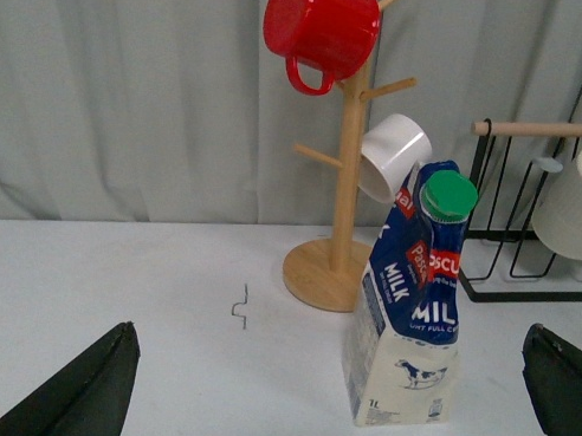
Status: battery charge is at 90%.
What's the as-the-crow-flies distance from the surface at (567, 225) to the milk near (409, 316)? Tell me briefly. 0.246 metres
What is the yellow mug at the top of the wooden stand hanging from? The mug is red, and it hangs on a wooden peg.
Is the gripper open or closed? The gripper is open.
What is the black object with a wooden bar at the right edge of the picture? A black wire rack
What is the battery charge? 90%
